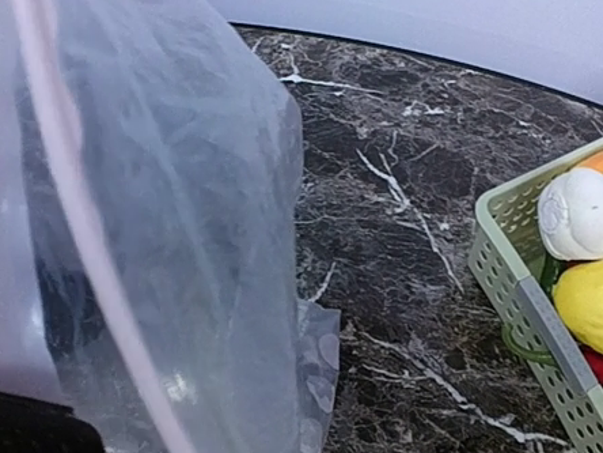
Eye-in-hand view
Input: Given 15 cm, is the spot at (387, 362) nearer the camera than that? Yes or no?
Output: No
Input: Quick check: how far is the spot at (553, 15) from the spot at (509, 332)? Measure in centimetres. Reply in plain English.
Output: Taking depth into account, the spot at (553, 15) and the spot at (509, 332) are 34.8 cm apart.
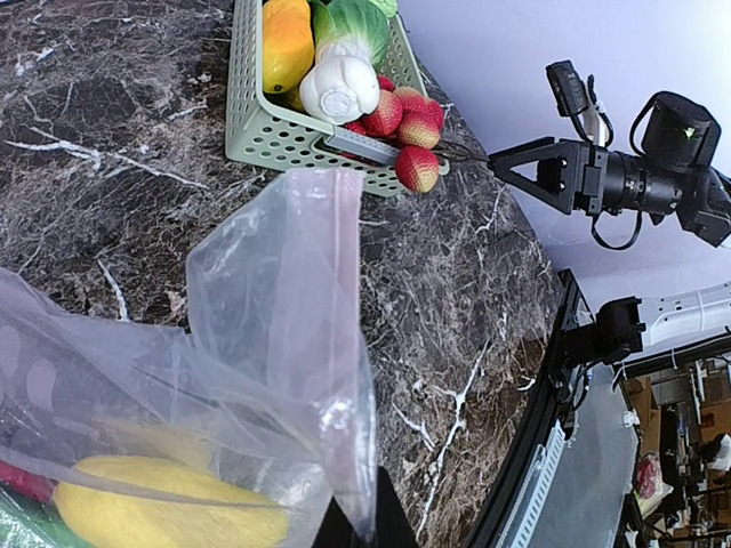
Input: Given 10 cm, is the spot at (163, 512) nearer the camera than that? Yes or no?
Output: No
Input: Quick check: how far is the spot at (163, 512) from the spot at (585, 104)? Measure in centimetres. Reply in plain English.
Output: Taking depth into account, the spot at (163, 512) and the spot at (585, 104) are 43.8 cm apart.
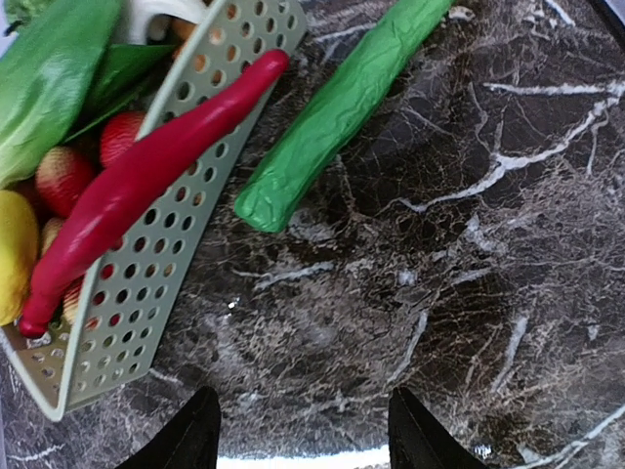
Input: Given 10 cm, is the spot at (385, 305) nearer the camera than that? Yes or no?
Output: No
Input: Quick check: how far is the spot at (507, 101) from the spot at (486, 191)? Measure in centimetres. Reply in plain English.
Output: Taking depth into account, the spot at (507, 101) and the spot at (486, 191) are 5.5 cm apart.
